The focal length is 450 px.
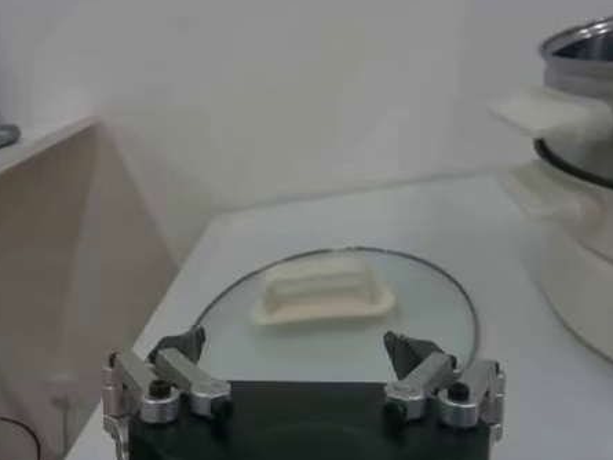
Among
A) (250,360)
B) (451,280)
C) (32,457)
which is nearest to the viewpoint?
(250,360)

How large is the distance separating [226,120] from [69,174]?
0.318 meters

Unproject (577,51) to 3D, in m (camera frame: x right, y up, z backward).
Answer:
(0.224, 0.148, -0.385)

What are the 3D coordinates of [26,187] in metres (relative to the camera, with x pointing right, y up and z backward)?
(-0.523, 0.078, -0.811)

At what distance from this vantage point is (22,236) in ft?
2.828

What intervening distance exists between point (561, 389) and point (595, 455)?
5.3 centimetres

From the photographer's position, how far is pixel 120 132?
0.743 meters

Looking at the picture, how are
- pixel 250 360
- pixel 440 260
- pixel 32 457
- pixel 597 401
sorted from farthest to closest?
pixel 32 457
pixel 440 260
pixel 250 360
pixel 597 401

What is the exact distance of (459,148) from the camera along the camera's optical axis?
69.4 cm

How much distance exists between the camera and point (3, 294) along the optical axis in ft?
3.070

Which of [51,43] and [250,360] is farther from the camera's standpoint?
[51,43]

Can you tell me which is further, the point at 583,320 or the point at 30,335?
the point at 30,335

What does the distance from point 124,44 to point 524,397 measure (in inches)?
27.12

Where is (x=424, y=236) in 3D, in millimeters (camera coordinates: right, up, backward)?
(145, -8, -570)

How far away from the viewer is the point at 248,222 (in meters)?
0.714

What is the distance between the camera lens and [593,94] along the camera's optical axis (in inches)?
11.01

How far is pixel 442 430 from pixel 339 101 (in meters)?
0.597

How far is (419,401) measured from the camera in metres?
0.149

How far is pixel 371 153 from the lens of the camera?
0.713 m

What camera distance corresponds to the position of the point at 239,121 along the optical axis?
2.340 ft

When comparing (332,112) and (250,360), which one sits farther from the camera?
(332,112)

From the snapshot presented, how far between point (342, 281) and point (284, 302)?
0.197 ft

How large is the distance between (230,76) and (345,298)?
1.384 feet
